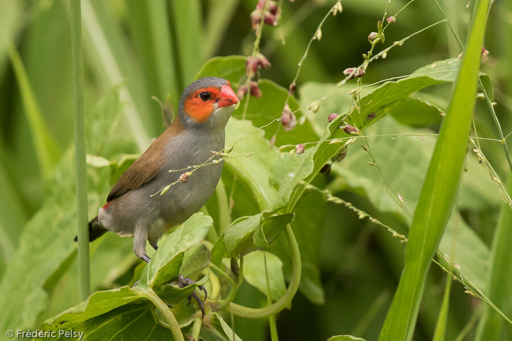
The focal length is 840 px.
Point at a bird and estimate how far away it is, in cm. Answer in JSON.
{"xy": [169, 169], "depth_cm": 38.9}
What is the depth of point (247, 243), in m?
0.357
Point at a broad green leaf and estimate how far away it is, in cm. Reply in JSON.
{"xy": [409, 86], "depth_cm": 35.3}
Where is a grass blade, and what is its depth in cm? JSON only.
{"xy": [34, 116], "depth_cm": 54.0}
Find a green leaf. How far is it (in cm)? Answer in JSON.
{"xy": [253, 163], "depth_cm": 42.9}
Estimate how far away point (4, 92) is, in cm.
75.3
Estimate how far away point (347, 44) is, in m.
0.718
